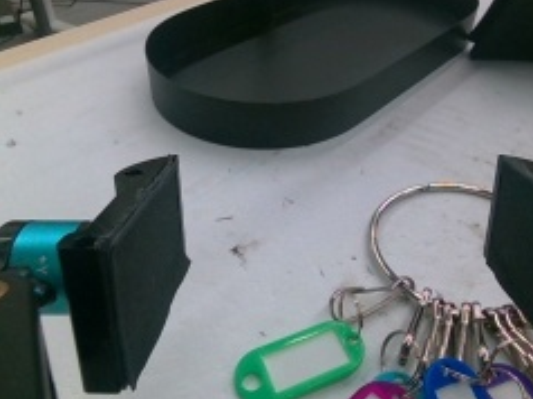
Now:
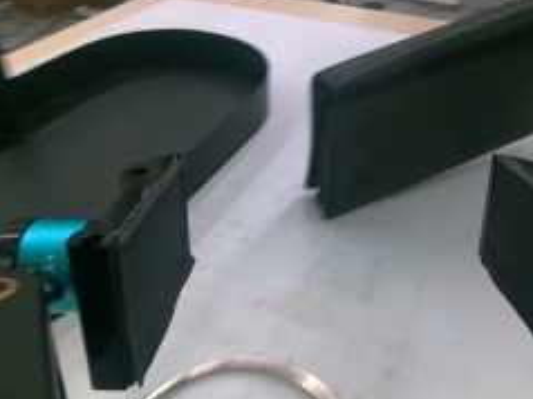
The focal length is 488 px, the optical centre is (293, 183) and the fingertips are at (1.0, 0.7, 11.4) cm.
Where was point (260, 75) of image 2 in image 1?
[463, 11]
